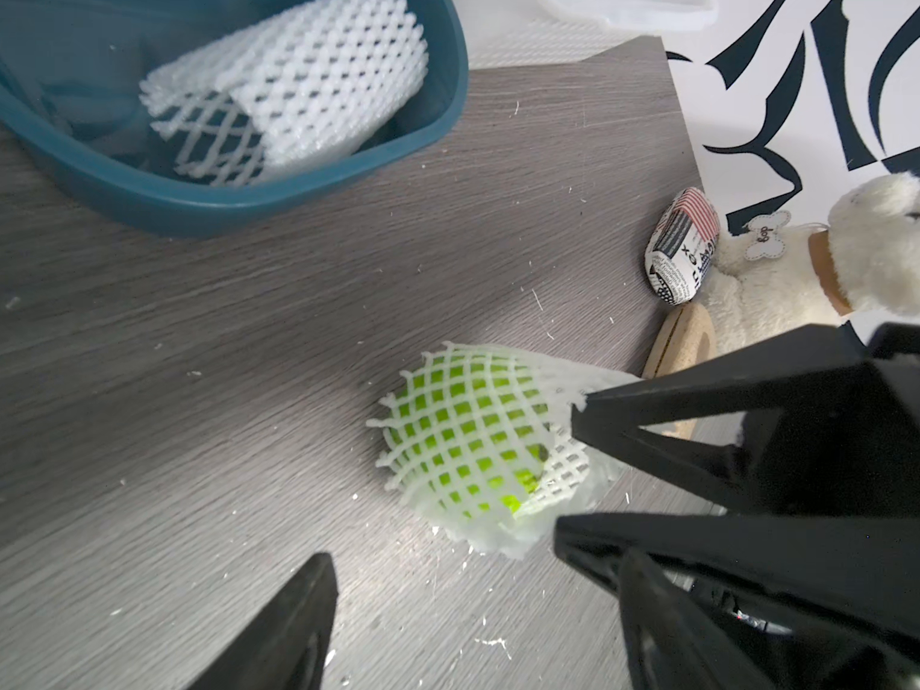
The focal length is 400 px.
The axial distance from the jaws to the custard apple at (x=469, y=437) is 2.3 in.
